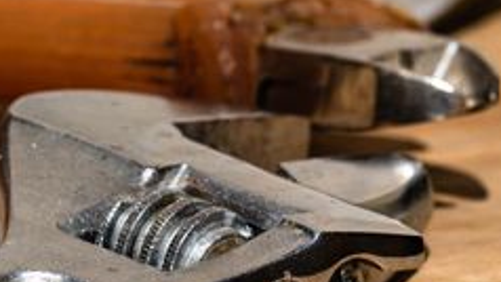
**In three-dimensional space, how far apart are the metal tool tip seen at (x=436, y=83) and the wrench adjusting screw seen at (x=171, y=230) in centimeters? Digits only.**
6.9

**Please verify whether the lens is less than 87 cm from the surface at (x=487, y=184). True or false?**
True

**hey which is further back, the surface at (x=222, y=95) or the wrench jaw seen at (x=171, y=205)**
surface at (x=222, y=95)

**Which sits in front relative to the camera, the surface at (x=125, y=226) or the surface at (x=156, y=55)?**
surface at (x=125, y=226)

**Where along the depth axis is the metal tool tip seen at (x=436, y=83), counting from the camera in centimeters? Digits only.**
45.6

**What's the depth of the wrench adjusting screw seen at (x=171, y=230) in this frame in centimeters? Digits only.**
40.2

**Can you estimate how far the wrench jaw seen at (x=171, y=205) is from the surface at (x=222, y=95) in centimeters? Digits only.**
6.5

